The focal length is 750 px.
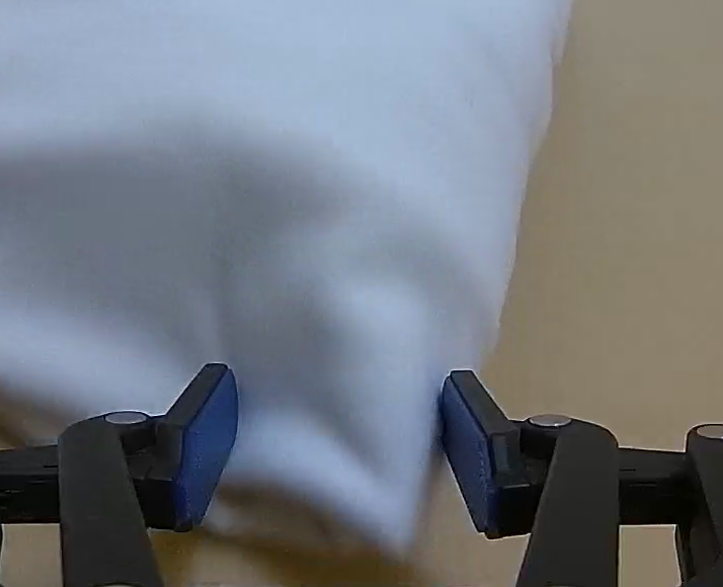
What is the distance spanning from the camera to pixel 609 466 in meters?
0.086

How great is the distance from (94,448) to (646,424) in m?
0.148

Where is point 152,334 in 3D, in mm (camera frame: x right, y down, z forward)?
(-40, 8, 141)

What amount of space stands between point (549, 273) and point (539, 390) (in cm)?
4.0

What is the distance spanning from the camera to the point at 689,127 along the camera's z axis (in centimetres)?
27.2

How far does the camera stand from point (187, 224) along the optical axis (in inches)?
5.47

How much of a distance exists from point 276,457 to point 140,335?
0.036 meters

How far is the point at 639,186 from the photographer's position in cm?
24.4

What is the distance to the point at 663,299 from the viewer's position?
216 millimetres

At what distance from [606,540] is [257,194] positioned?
90 mm

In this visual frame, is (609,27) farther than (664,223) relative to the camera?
Yes

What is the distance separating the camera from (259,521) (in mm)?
140

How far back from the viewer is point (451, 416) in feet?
0.410

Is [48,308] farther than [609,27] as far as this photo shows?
No

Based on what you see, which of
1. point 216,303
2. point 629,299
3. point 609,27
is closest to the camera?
point 216,303

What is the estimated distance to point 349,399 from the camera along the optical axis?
0.130 metres

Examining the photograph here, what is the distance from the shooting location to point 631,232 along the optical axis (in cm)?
23.1

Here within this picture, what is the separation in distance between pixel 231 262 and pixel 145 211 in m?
0.020

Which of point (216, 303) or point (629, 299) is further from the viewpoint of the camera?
point (629, 299)

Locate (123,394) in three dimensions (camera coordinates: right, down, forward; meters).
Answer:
(-0.045, 0.020, 0.139)

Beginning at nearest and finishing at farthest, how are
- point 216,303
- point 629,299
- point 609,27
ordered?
point 216,303
point 629,299
point 609,27

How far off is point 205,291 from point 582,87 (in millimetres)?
193

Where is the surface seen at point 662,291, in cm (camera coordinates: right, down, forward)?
(9.1, 0.1, 21.7)
